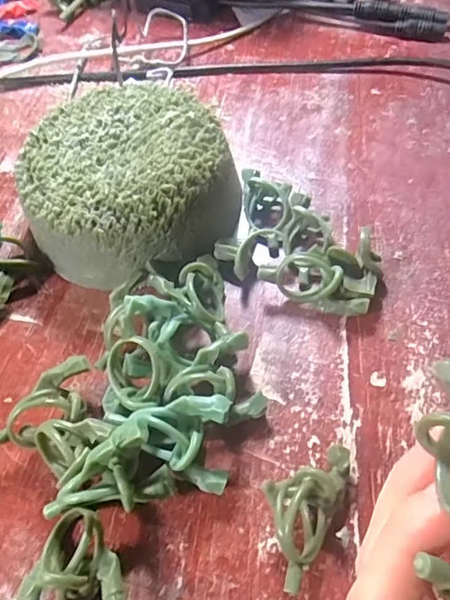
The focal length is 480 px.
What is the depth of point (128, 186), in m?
0.220
